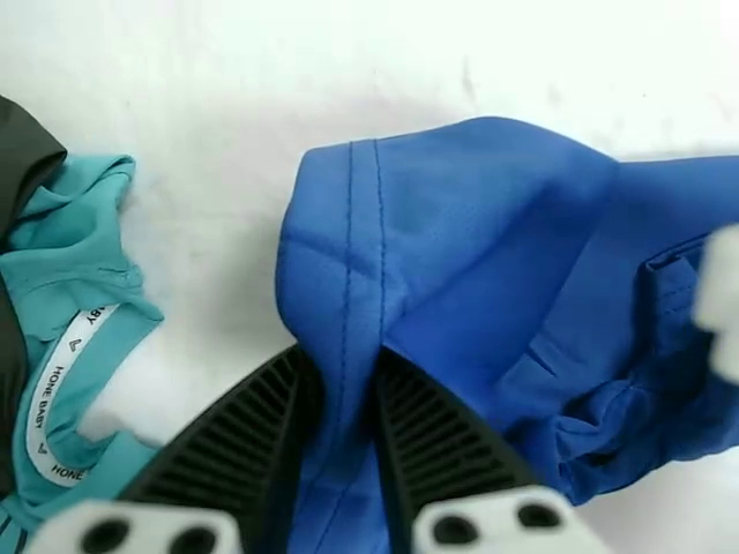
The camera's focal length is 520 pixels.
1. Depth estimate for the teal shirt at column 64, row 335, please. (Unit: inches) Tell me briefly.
Along the camera's viewing axis, the teal shirt at column 64, row 335 is 8.1 in out.
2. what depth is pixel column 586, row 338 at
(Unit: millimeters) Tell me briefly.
From where the picture was taken, pixel column 586, row 338 is about 196 mm away.
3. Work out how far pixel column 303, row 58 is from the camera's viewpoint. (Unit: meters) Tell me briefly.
Pixel column 303, row 58 lies at roughly 0.195 m from the camera.
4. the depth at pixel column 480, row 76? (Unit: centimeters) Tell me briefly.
The distance from the camera to pixel column 480, row 76 is 19.3 cm.
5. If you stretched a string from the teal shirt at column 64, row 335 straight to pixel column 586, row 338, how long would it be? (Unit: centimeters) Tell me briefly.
The teal shirt at column 64, row 335 and pixel column 586, row 338 are 20.1 cm apart.
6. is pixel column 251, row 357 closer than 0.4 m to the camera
Yes
